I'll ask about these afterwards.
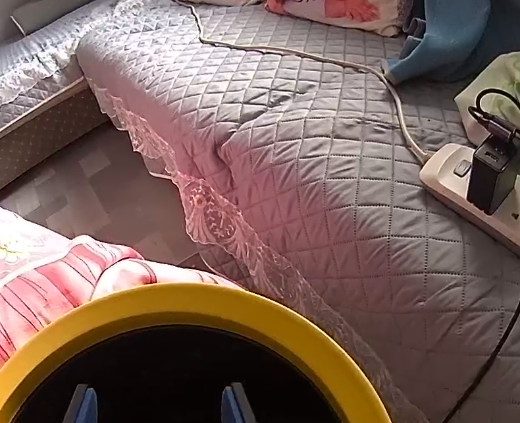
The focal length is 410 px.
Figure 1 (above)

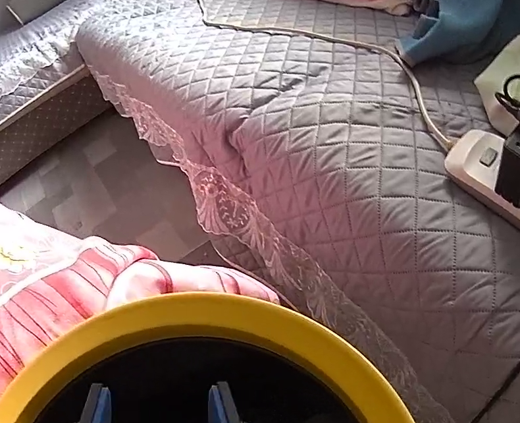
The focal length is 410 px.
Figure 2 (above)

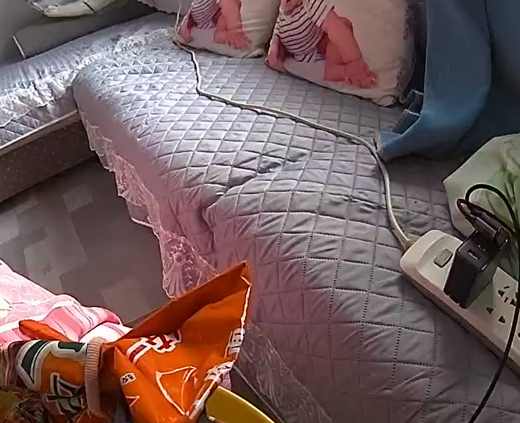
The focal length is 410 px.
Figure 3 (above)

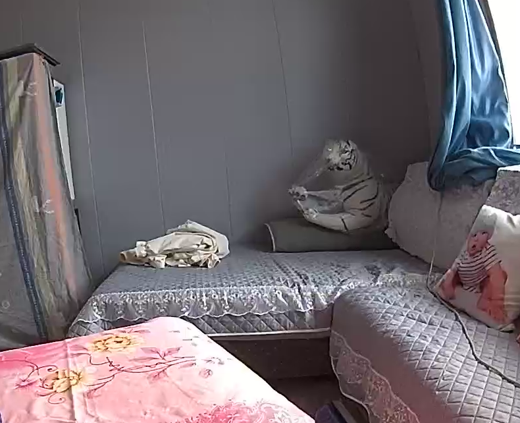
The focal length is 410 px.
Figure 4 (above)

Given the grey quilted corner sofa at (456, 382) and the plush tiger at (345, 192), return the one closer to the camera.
the grey quilted corner sofa

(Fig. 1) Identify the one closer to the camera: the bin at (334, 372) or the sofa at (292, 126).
the bin

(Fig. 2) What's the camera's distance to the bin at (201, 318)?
0.212 m

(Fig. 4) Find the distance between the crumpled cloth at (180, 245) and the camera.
1.888 m

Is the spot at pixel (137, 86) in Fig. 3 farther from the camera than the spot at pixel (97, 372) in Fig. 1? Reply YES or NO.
YES

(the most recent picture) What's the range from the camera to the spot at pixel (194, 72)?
2.321 m

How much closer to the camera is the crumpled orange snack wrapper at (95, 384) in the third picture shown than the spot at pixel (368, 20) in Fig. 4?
2.355 m

